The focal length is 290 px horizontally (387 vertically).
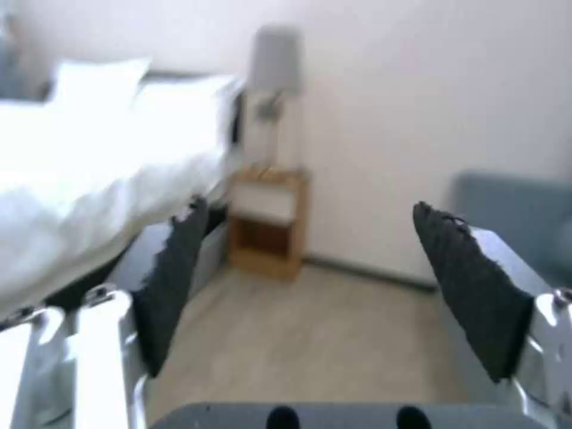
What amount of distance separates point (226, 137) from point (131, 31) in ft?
3.513

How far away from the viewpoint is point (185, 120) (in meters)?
1.692

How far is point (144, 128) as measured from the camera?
1.473 m

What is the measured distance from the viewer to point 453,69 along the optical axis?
156.8 centimetres

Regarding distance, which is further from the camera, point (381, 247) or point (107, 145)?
point (381, 247)

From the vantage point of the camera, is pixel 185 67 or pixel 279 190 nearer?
pixel 279 190

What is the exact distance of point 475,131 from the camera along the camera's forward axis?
1579 mm

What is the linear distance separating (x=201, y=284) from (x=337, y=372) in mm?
751

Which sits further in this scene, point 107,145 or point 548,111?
point 548,111

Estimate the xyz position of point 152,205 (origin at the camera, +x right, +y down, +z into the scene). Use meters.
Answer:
(-0.509, -0.028, 1.093)

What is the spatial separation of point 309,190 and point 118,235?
3.883ft

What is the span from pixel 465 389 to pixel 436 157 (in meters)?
0.946

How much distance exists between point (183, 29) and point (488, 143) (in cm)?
197.6

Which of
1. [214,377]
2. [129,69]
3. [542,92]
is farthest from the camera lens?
[129,69]

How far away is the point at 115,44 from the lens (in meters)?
2.183

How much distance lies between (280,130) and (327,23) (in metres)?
0.550

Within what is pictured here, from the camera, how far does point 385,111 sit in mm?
1703

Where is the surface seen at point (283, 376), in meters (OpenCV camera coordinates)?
(-0.015, 0.443, 1.058)

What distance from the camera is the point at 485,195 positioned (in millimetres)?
1478

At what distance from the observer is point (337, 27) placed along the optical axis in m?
1.713

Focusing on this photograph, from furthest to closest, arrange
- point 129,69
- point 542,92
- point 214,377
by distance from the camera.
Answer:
point 129,69 > point 542,92 > point 214,377

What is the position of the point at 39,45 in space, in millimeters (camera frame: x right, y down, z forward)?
(-2041, -1045, 2374)

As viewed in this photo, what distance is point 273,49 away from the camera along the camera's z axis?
1513mm
